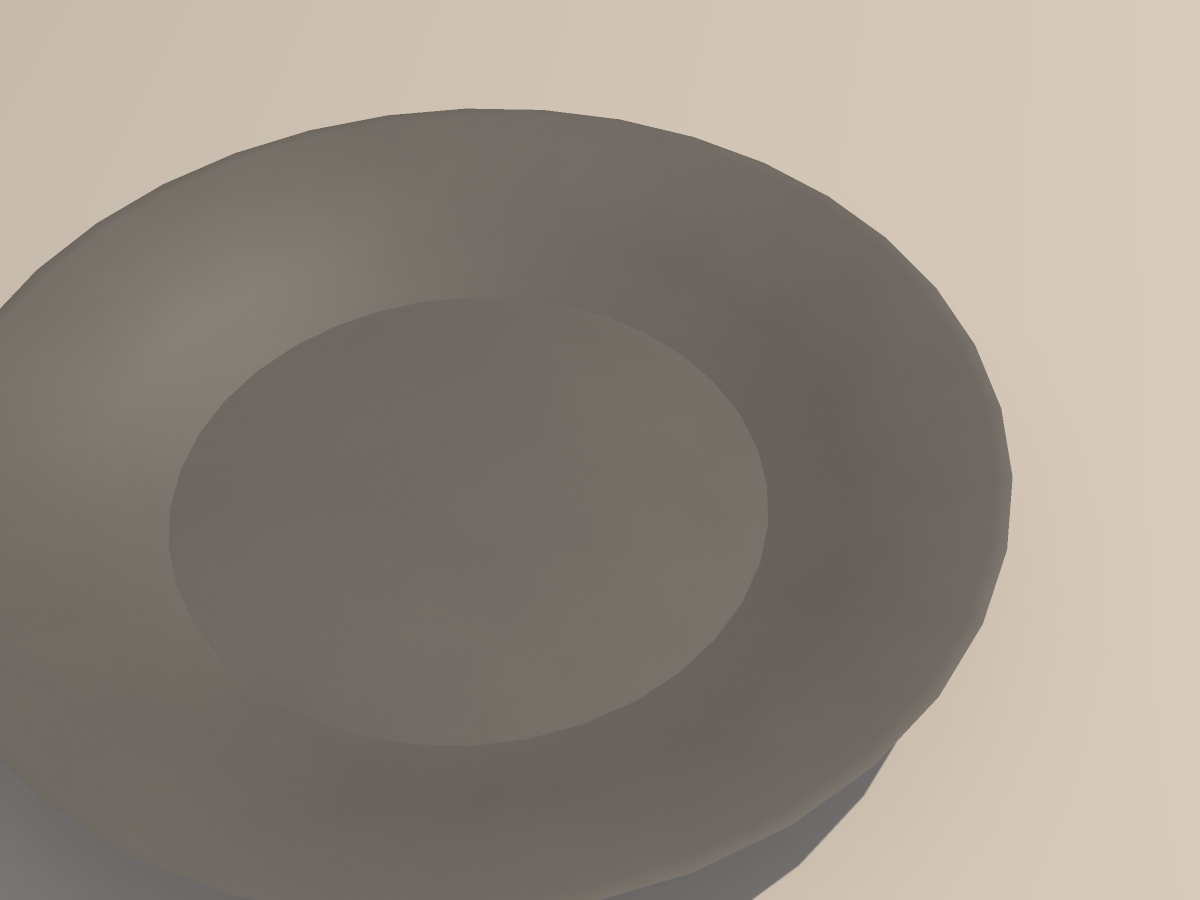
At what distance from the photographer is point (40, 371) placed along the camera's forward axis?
1.249 feet

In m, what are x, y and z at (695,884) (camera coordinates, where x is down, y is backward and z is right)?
(0.077, -0.316, 0.017)

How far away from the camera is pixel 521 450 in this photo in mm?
384

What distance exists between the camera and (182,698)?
1.095 feet

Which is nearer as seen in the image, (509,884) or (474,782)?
(509,884)

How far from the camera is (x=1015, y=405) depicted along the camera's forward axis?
0.398 metres

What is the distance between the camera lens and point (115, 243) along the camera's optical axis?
0.404 m

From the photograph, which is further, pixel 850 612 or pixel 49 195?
pixel 49 195

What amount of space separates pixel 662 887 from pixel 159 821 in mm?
88

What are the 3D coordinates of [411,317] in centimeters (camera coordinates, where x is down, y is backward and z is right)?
(-3.1, -41.3, -4.4)

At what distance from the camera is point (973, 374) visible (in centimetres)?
37.0

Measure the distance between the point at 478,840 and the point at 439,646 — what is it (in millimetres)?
53

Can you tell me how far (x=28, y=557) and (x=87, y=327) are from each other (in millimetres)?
64

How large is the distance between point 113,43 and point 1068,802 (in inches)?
13.09

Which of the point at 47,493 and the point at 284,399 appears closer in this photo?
the point at 47,493

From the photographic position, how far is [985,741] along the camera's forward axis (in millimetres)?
336

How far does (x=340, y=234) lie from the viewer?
42.1 centimetres
